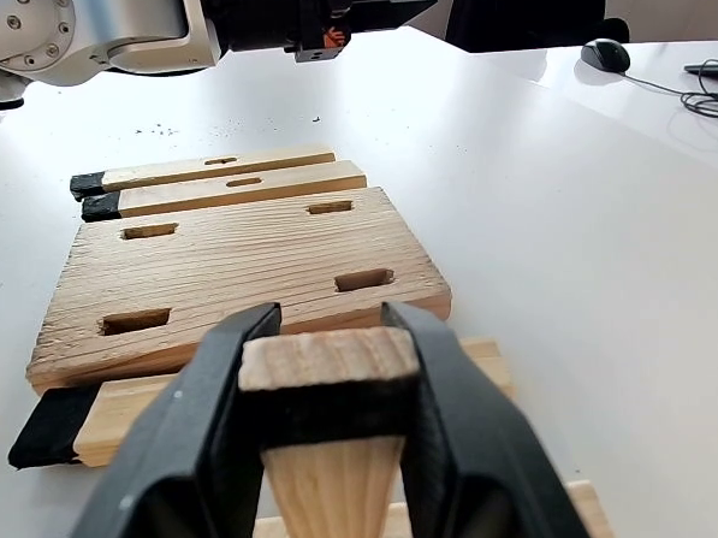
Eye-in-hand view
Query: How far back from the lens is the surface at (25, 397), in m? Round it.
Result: About 0.18 meters.
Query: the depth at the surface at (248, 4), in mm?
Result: The camera is 206 millimeters from the surface at (248, 4).
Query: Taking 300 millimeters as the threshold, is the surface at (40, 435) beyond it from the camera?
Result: No
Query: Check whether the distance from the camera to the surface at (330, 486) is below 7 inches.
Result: Yes
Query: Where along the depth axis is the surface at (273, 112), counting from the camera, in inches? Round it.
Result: Maybe 18 inches.
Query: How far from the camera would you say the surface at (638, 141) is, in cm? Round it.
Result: It's about 41 centimeters away.
